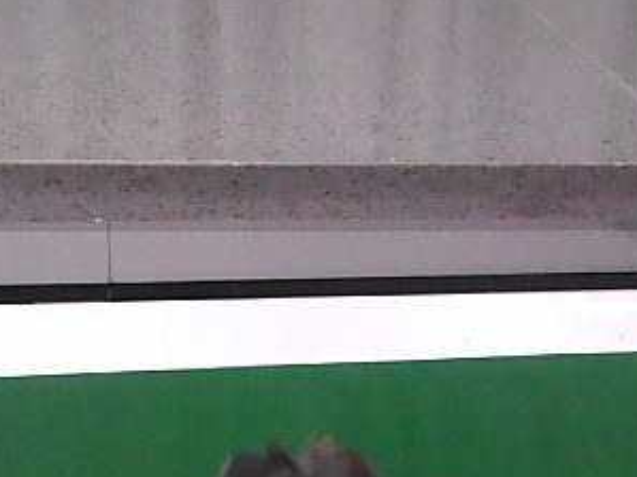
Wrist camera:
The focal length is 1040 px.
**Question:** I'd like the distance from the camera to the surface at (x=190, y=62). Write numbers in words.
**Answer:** seventy-eight centimetres

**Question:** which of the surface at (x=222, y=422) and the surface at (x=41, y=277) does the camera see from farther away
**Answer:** the surface at (x=41, y=277)

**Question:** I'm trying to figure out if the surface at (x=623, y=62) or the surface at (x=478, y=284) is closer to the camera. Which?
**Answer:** the surface at (x=478, y=284)

